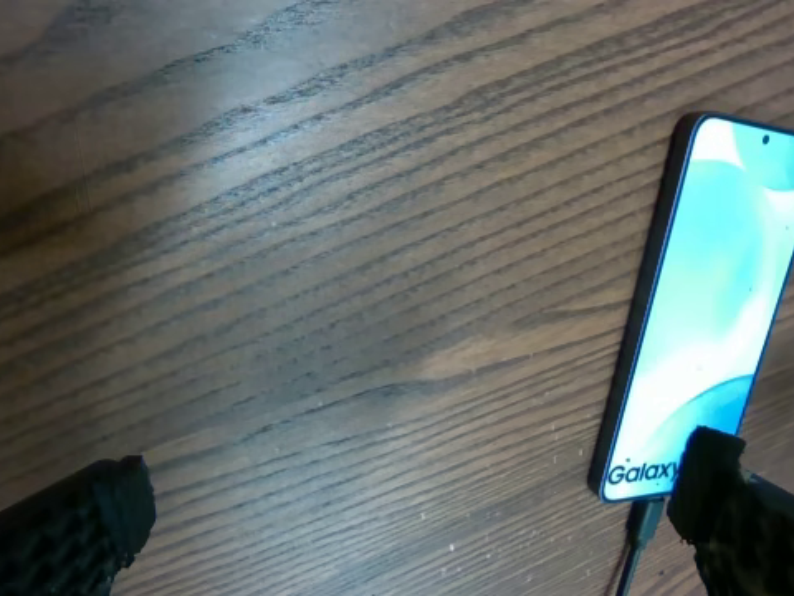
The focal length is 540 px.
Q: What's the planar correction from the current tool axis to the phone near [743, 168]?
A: 13.1 cm right and 2.9 cm up
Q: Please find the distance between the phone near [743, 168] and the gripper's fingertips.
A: ~18.6 cm
